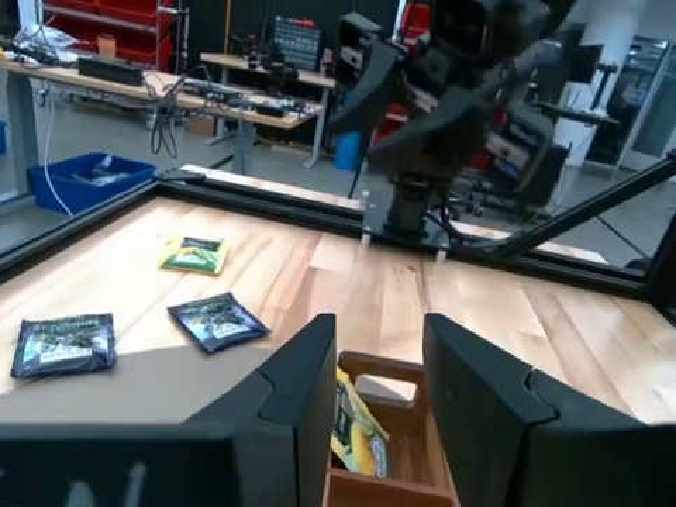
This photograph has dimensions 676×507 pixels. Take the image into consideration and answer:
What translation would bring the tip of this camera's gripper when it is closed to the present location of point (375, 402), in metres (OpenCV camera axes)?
(0.014, 0.079, 0.194)

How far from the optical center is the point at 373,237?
64.2 centimetres

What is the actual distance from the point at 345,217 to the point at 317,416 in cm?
61.4

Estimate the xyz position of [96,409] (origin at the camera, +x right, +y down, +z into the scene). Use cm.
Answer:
(-15.8, 10.2, 29.6)

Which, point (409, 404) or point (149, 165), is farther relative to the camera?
point (149, 165)

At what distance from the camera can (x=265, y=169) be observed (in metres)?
3.44

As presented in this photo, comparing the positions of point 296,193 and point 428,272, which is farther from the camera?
point 296,193

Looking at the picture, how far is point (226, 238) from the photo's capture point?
0.57m

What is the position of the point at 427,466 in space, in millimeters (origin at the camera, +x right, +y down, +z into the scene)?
(54, 130, 275)

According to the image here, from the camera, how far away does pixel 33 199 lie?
2.48m

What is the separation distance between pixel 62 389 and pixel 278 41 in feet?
12.71

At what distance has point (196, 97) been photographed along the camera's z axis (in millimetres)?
1882

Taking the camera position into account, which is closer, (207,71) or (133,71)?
(133,71)

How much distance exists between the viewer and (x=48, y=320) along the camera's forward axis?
364 millimetres

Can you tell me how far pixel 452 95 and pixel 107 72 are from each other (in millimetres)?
2061

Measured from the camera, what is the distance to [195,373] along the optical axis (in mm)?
343

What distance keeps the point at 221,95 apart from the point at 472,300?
1.77 m

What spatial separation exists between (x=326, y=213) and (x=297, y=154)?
3.45 m

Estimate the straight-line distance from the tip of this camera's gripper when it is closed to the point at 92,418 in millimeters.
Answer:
260

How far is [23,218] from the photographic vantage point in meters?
2.31

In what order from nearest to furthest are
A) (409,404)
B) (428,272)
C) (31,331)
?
(409,404) < (31,331) < (428,272)

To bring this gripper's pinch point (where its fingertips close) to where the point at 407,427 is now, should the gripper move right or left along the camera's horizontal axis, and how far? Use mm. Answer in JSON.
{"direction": "right", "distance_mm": 36}

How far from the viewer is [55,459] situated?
0.04 m

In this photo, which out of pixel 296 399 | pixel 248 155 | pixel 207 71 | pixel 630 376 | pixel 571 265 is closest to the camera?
pixel 296 399

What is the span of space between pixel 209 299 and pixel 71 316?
0.375 feet

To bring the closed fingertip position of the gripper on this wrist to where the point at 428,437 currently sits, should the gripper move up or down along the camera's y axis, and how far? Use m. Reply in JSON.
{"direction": "down", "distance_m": 0.096}

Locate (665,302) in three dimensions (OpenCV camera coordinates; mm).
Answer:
(449, 67, 617)
